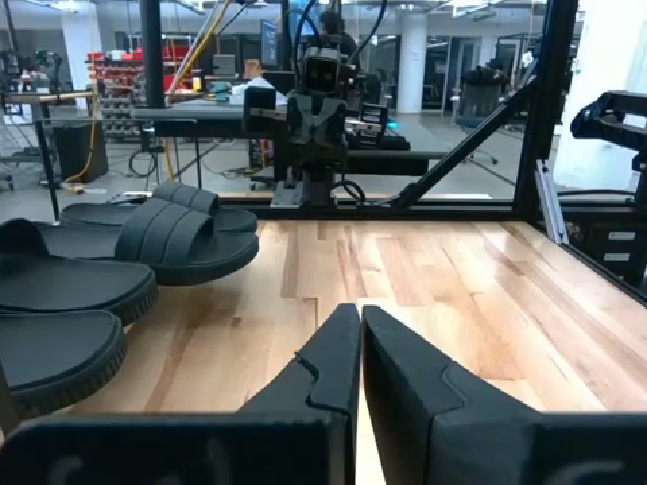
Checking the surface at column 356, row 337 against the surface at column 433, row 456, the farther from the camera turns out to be the surface at column 356, row 337.
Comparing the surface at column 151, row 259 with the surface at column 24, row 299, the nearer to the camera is the surface at column 24, row 299.
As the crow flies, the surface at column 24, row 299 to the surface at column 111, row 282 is 72 millimetres.
